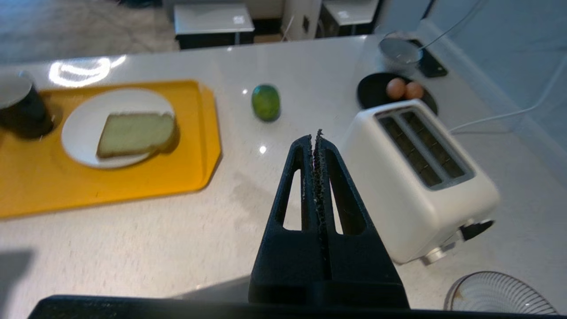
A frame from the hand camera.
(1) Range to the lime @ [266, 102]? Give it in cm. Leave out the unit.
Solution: 59.3
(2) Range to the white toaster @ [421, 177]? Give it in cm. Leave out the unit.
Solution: 38.7
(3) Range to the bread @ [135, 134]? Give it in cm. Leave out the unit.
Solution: 53.3
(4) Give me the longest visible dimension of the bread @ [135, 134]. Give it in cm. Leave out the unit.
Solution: 13.9
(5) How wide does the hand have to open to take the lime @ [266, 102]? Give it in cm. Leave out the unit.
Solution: 6.2
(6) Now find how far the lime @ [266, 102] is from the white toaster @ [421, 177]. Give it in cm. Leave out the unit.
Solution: 33.8
